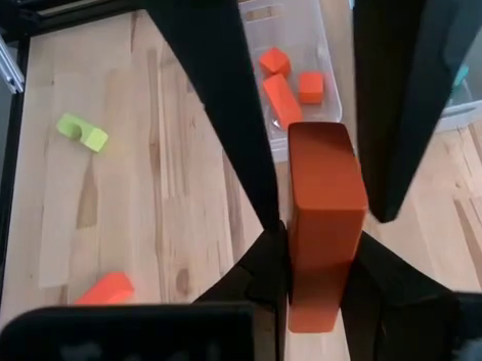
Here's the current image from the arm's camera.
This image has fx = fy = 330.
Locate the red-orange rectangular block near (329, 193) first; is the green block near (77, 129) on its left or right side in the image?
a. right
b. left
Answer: b
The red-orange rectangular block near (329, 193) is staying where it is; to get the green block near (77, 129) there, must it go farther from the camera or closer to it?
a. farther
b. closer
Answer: b
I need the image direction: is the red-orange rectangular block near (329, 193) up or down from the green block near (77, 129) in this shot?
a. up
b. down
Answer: b
